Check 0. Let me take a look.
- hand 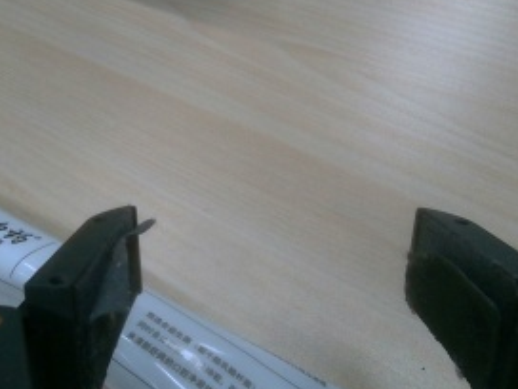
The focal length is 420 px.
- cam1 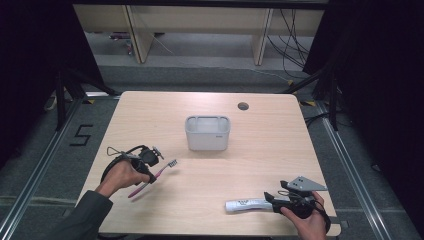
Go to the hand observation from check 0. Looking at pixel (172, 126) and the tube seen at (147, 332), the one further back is pixel (172, 126).
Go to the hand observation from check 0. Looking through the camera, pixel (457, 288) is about 8.0 cm away.
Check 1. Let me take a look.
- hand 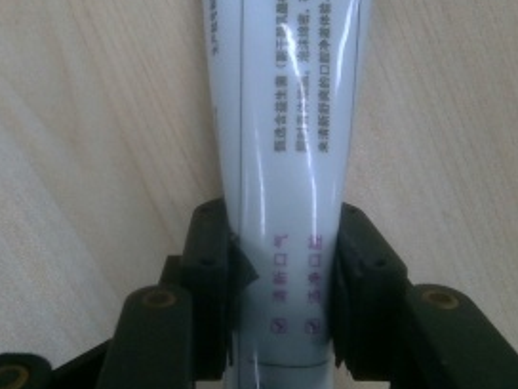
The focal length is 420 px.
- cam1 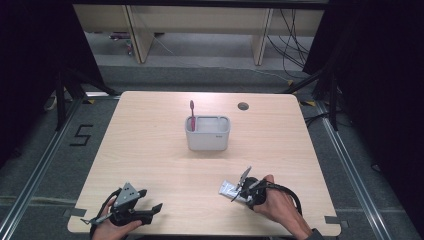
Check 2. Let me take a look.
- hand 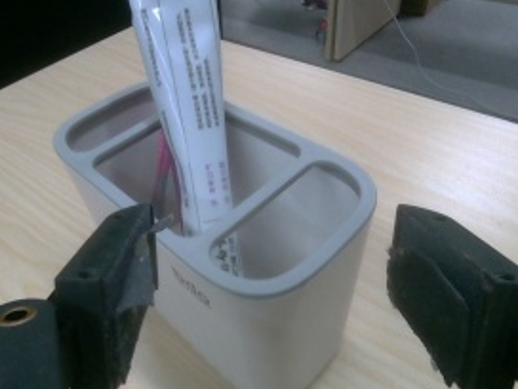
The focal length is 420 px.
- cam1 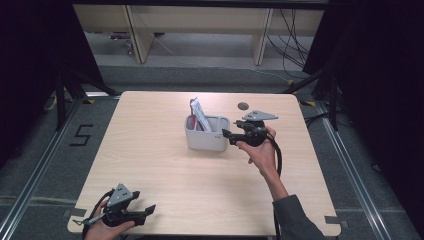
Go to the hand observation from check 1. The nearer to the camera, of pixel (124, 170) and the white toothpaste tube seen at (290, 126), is the white toothpaste tube seen at (290, 126).
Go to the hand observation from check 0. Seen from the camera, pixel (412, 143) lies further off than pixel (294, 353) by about 5.2 cm.
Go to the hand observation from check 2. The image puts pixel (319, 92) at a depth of 42.7 cm.
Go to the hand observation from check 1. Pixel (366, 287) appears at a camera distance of 7.3 cm.
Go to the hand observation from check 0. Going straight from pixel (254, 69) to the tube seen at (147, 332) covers 15.6 cm.
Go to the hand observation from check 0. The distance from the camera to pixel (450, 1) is 25.6 cm.
